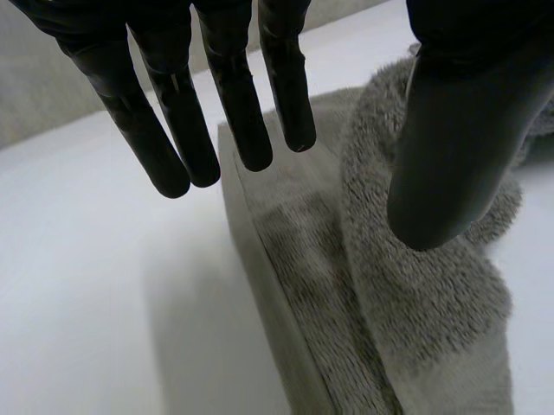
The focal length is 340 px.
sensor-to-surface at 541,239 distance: 20.7 centimeters
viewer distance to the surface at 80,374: 18.5 centimeters
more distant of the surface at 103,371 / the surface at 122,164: the surface at 122,164
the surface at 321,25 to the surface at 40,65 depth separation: 17.1 centimeters
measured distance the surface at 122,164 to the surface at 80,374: 27.2 centimeters
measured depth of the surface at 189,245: 24.8 centimeters
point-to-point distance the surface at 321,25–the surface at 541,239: 70.2 centimeters
